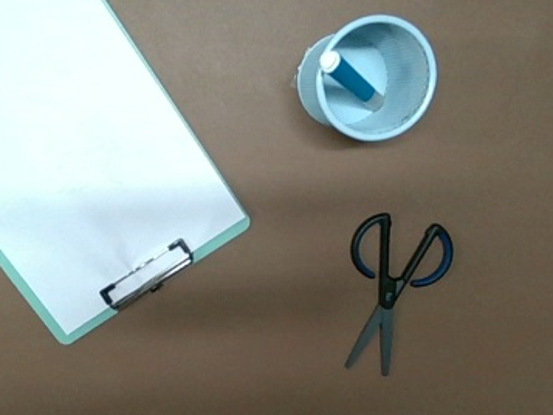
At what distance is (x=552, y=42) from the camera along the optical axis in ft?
1.89

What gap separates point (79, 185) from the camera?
0.54 meters

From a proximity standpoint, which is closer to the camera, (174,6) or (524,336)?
(174,6)

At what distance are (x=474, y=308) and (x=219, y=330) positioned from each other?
25.2 cm

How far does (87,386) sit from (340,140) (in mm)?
343

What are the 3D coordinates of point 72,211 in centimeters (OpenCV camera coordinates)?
(-19.0, 0.3, 54.1)

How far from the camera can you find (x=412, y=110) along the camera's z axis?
0.48 metres

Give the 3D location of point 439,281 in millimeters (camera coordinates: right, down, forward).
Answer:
(156, 72, 598)

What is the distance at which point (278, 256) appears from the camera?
0.57m

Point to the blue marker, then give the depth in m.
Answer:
(355, 76), 0.512 m

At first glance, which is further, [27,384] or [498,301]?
[498,301]

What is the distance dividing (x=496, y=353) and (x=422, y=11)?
0.34m

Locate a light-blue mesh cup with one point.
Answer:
(411, 98)

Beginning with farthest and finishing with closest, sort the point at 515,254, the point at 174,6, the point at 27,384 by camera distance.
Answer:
the point at 515,254, the point at 27,384, the point at 174,6

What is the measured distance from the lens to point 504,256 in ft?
1.98

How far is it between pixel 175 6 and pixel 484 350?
0.44 m

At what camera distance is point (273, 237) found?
0.57 meters

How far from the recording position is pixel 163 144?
0.54 metres

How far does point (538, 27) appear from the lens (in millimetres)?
571
